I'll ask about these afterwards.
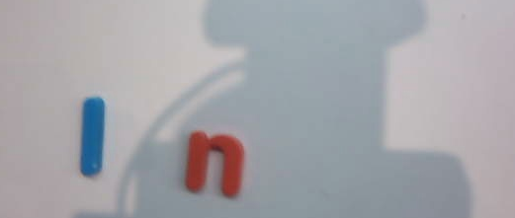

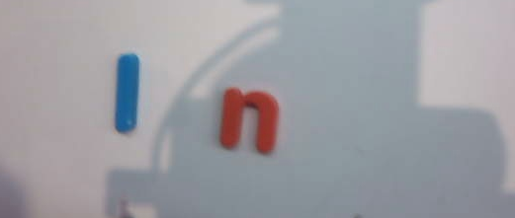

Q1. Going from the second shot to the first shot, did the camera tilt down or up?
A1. up

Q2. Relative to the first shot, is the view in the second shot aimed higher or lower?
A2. lower

